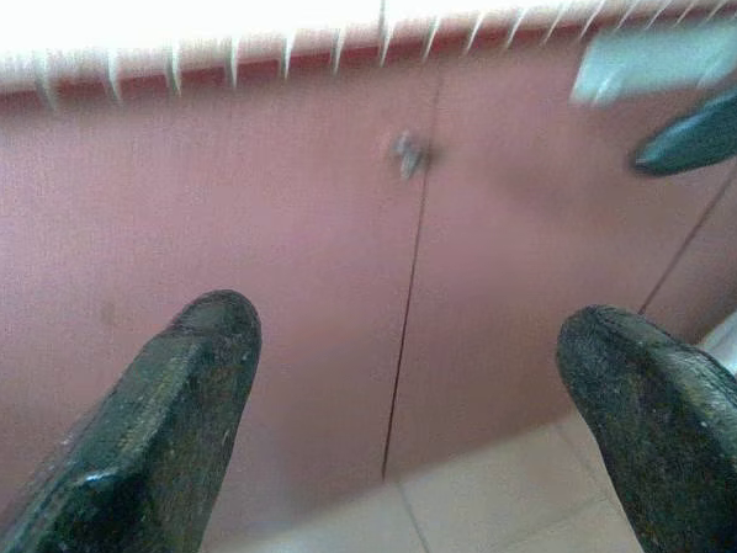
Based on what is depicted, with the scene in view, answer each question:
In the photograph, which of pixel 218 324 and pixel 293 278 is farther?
pixel 293 278

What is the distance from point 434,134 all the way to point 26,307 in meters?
0.273

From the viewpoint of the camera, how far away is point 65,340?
32.8cm

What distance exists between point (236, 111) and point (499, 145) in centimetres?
18.3

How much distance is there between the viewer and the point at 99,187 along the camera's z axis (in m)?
0.262

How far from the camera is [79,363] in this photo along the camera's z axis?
1.135 feet

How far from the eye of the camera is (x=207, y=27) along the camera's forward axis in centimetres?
17.6

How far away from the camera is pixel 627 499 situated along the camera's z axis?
8.0 centimetres

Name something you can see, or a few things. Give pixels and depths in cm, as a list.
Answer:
- cabinet doors (407, 298): 43.8 cm

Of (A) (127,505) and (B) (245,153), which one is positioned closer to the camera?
(A) (127,505)

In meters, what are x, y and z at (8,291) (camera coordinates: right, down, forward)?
(-0.209, 0.009, 0.286)

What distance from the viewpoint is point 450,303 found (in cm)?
46.9

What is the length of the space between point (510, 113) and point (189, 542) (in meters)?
0.321

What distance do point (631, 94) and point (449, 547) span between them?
0.677 metres

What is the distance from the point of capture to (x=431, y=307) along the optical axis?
1.518ft

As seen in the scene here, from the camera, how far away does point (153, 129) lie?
250 mm

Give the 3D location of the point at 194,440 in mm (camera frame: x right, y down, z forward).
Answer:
(-24, 23, 68)

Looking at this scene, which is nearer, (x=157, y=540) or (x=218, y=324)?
(x=157, y=540)
